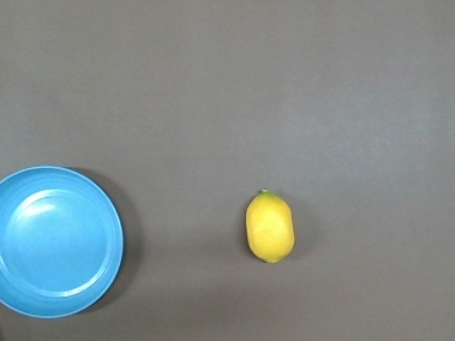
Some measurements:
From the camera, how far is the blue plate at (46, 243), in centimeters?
~61.4 cm

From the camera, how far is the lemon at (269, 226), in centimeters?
~56.3 cm

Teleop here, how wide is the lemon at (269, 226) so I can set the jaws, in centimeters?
~6.0 cm

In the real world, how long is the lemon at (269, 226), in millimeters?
~88 mm

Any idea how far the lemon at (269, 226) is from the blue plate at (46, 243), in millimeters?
~303 mm

